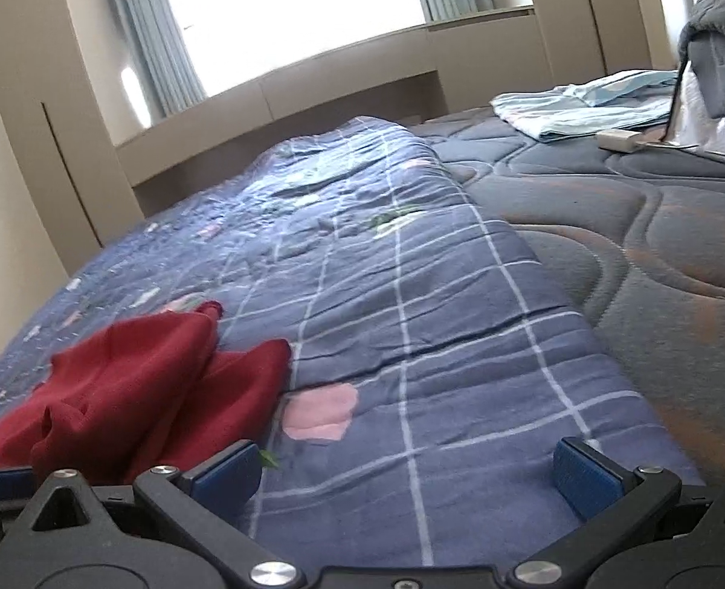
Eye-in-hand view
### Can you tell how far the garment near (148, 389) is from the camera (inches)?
approximately 8 in

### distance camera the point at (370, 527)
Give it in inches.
approximately 6 in

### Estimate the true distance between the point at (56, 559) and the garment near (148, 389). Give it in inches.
approximately 6 in

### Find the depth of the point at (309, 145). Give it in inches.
approximately 46 in

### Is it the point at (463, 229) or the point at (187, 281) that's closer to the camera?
the point at (463, 229)

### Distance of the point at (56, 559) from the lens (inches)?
approximately 2 in

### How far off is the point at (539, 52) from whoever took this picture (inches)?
approximately 63 in

